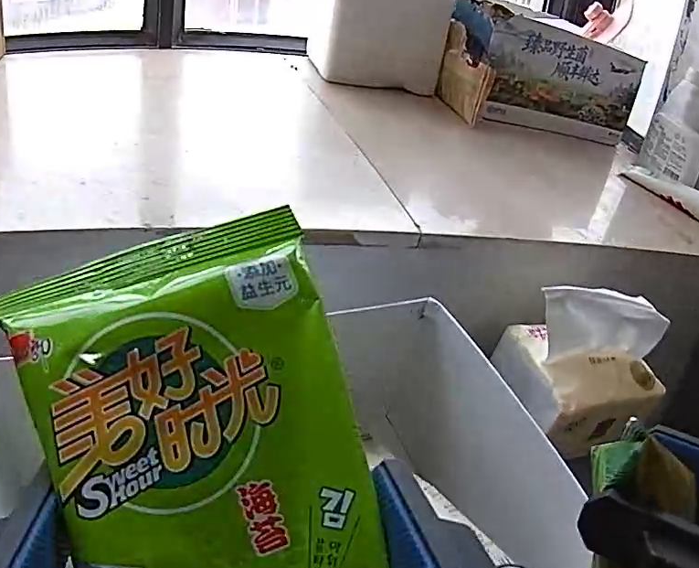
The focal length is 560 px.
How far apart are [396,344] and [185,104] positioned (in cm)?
36.2

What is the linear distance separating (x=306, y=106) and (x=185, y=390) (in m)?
0.56

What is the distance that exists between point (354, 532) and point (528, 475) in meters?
0.22

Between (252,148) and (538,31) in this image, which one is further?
(538,31)

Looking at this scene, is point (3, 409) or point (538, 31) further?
point (538, 31)

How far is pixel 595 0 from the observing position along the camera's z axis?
2.908 feet

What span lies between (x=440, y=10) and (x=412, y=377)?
526 mm

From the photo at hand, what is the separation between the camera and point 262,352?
0.377ft

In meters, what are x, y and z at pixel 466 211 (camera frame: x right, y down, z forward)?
(0.103, -0.062, 0.479)

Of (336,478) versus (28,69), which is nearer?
(336,478)

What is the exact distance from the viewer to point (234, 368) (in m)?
0.11

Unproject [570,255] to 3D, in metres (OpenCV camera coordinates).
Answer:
(0.206, -0.028, 0.491)

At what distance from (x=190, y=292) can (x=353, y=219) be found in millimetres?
315

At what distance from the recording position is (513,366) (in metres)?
0.44

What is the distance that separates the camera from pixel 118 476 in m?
0.10

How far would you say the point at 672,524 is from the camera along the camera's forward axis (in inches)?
4.83

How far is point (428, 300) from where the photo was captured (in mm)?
372

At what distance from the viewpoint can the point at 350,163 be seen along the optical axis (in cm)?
50.8

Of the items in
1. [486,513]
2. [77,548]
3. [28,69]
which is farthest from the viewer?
[28,69]

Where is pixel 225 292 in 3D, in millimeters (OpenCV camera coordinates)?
(-26, 2, 115)

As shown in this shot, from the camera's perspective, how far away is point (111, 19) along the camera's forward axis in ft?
2.46

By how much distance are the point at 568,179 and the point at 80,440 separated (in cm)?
63.9

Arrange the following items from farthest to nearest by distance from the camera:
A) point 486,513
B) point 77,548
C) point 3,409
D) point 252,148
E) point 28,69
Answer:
point 28,69
point 252,148
point 486,513
point 3,409
point 77,548
